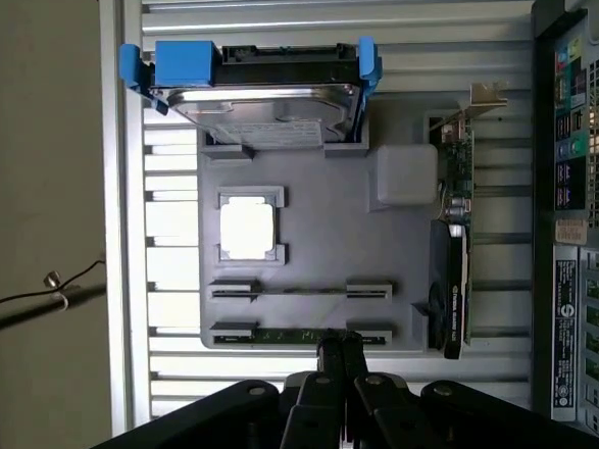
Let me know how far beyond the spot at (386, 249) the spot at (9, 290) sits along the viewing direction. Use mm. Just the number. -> 959
